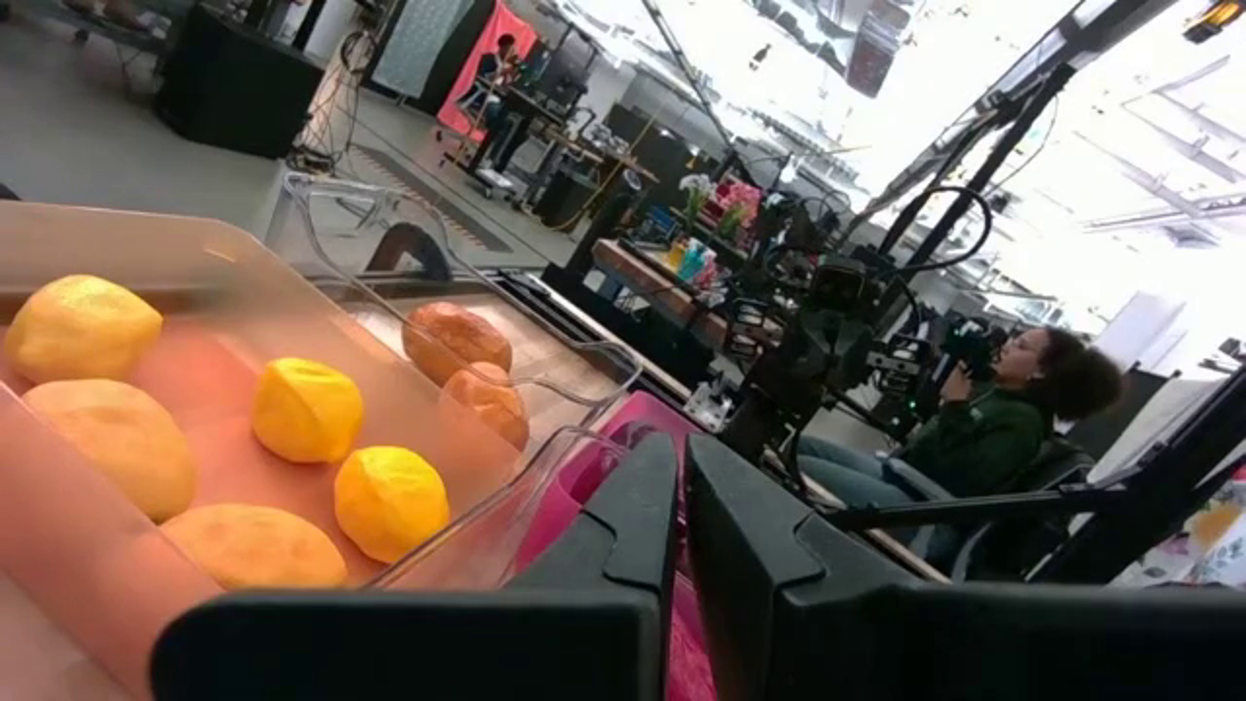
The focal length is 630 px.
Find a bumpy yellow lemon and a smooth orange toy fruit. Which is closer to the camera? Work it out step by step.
Bumpy yellow lemon: at (392, 505), depth ~ 29.9 cm
Smooth orange toy fruit: at (106, 415), depth ~ 23.1 cm
Depths: 23.1 < 29.9
Closer: smooth orange toy fruit
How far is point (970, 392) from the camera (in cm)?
191.7
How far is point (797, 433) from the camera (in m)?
0.77
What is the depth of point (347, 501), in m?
0.30
